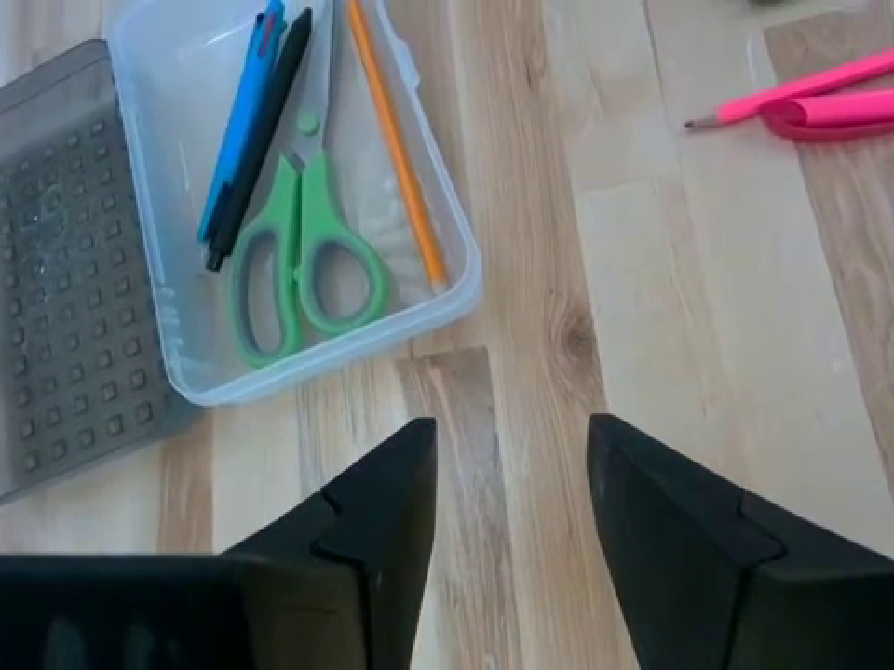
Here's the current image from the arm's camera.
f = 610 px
| jaw tips to the orange pencil forward along the gripper's pointing direction (inches) | 7.2 |
| the orange pencil in-plane end effector correction (inches; positive means right and up) | [-1.5, 1.6] |
| required lateral move for the blue pen | left |
| up/down move to align with the blue pen (tool frame) (inches; positive means up) | 2.1 |
